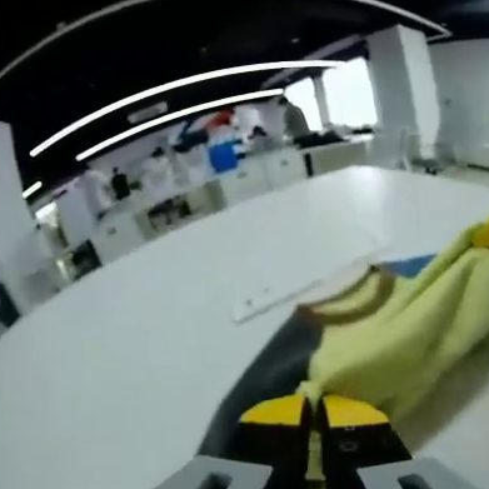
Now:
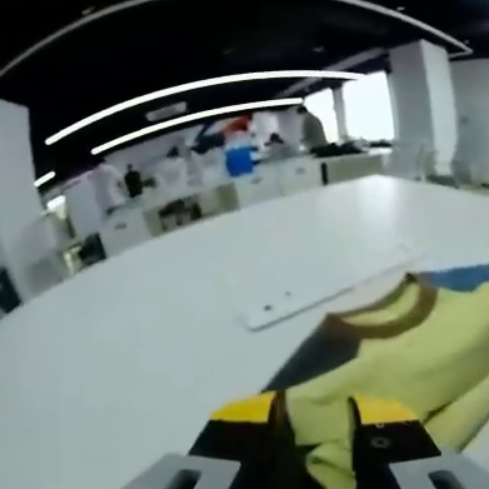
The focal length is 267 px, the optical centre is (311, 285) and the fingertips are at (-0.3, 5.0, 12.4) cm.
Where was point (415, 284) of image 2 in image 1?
[377, 274]
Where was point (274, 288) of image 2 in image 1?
[258, 282]
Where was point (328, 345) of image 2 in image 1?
[296, 335]
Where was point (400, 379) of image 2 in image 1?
[358, 366]
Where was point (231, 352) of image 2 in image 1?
[218, 344]
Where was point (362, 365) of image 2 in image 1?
[323, 354]
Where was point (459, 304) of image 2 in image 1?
[413, 291]
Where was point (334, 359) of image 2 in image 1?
[300, 348]
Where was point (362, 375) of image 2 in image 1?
[323, 364]
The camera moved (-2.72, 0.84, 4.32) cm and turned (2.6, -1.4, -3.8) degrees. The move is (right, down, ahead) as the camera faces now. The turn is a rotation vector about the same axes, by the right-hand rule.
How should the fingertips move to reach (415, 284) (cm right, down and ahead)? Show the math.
Match in image 1: (377, 274)
Lens distortion: too large to triangulate
Depth ≈ 29.5 cm
Right of the camera ≈ 12.3 cm
Down from the camera ≈ -0.1 cm
Offset = (right, down, depth) − fingertips = (12.3, -0.1, 29.5) − (-0.3, 5.0, 12.4) = (12.6, -5.1, 17.1) cm
Would the fingertips close on that exact spot? no
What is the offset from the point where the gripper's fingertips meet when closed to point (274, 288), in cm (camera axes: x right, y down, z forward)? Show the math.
Match in image 1: (258, 282)
Lens distortion: small
With the camera's turn undone = (258, 282) rotated by (-2.6, 1.4, 3.8) degrees = (265, 291)
Shift in x = 265 − 274 = -9 px, too small to triangulate
Depth ≈ 35.1 cm
Right of the camera = (x − centre x) × depth / focal length = (274 − 311) × 35.1 / 267 = -4.9 cm
Down from the camera = (y − centre y) × depth / focal length = (288 − 285) × 35.1 / 267 = 0.4 cm
Offset = (right, down, depth) − fingertips = (-4.9, 0.4, 35.1) − (-0.3, 5.0, 12.4) = (-4.6, -4.6, 22.7) cm
Would the fingertips close on that exact spot? no
